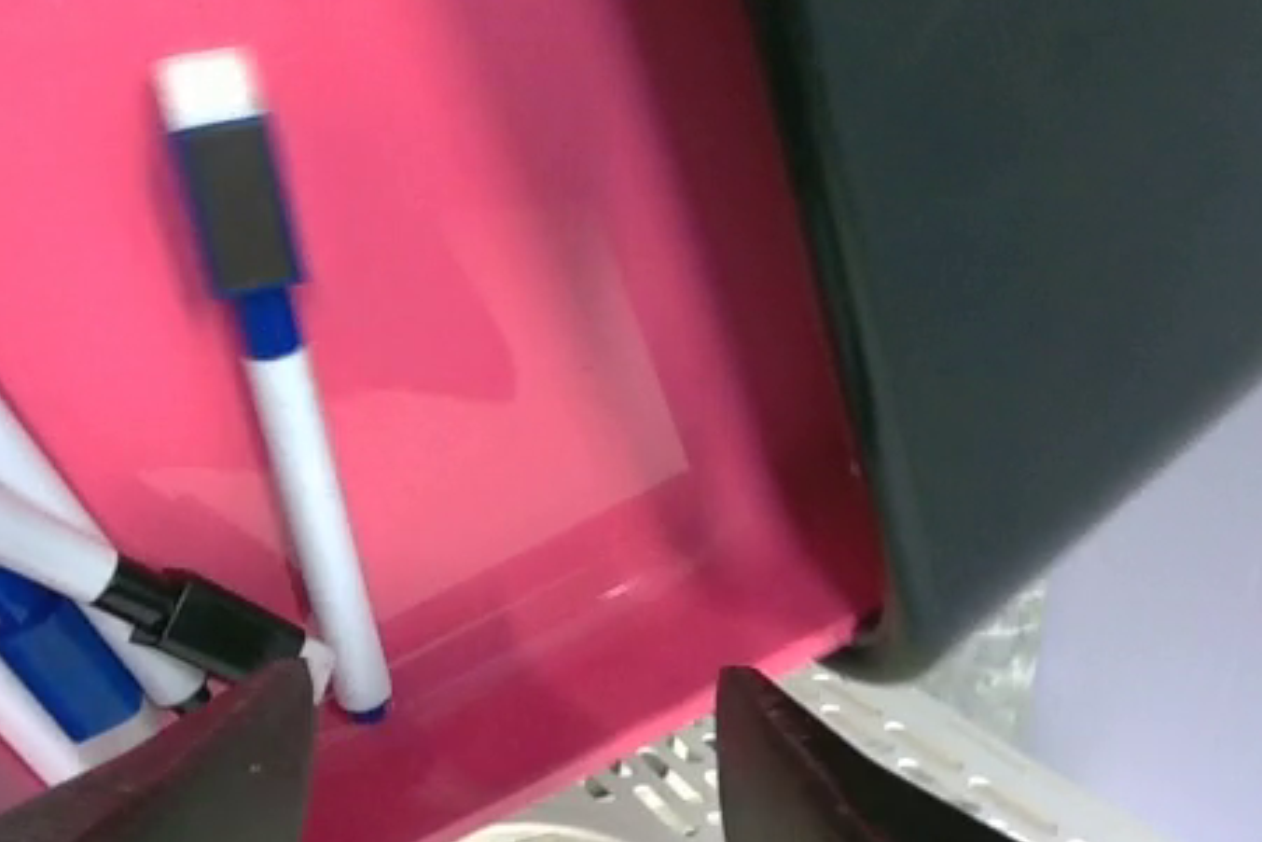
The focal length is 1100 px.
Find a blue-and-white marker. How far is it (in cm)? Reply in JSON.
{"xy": [211, 107], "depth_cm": 13.7}
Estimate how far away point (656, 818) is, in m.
0.281
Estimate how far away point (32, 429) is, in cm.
15.5
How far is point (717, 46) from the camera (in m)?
0.144
